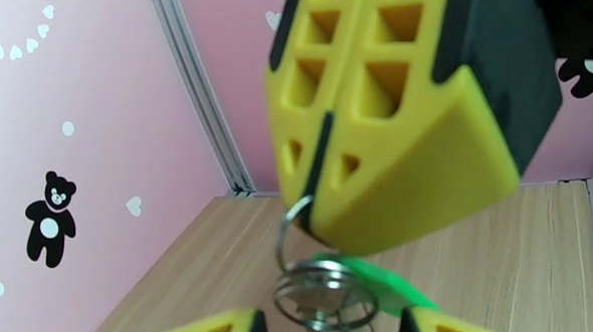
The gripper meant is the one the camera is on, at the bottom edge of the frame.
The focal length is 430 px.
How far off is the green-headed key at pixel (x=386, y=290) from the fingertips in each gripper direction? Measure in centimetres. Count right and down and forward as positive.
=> [+0.9, -1.5, -0.1]
